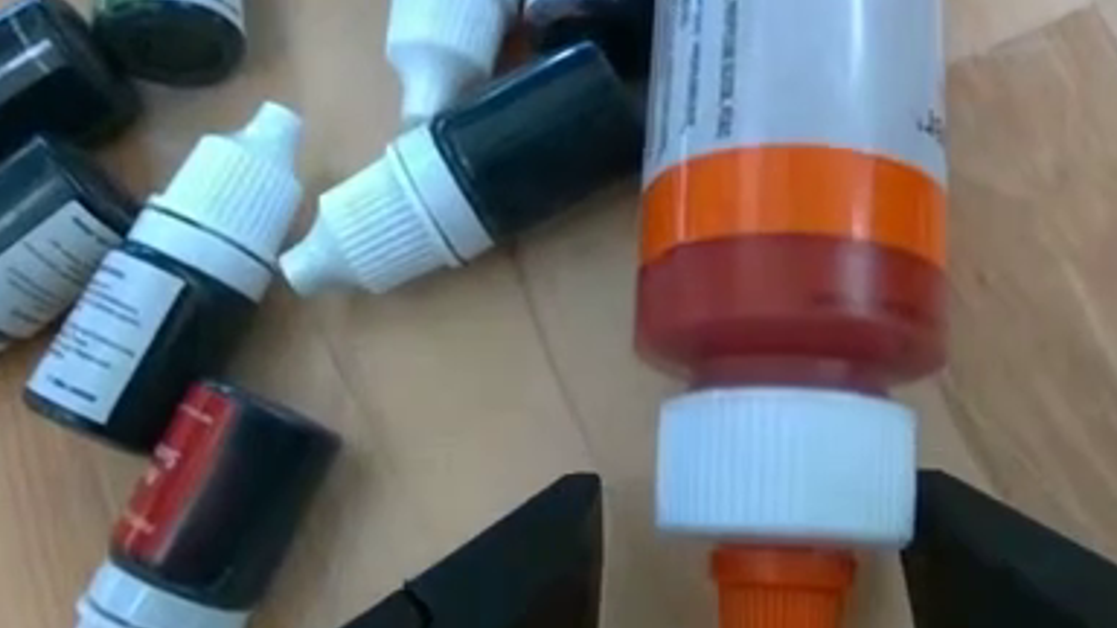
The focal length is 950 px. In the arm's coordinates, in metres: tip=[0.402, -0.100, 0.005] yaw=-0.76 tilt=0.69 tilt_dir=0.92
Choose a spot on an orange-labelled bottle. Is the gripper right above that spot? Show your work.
Orange-labelled bottle: at (792, 204)
Spot straight below the gripper: (759, 519)
Error right in the picture ≈ 0.004 m
Error up in the picture ≈ 0.026 m
Picture right, in the arm's axes = (cos(yaw), sin(yaw)) = (cos(-0.76), sin(-0.76)) = (0.725, -0.689)
Picture up, in the arm's axes = (-sin(yaw), cos(yaw)) = (0.689, 0.725)
Move = error right × picture right + error up × picture up = 0.004 × (0.725, -0.689) + 0.026 × (0.689, 0.725) = (0.021, 0.016) m
Goal = tip + move = (0.402, -0.100) + (0.021, 0.016) = (0.423, -0.084) m
Distance to move = √(0.021² + 0.016²) = 0.026 m
Lined up (within 0.02 m)? 0.026 ≥ 0.02, so no
